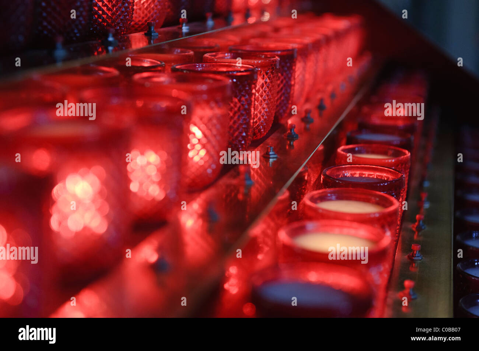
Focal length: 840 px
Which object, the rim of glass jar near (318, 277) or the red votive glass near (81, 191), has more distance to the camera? rim of glass jar
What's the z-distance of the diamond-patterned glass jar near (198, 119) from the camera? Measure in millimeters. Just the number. 480
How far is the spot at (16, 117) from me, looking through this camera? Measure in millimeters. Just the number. 380
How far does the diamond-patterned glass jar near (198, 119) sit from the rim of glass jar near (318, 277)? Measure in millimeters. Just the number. 113
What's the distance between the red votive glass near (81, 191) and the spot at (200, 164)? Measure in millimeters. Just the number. 123
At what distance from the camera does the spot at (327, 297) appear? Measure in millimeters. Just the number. 439
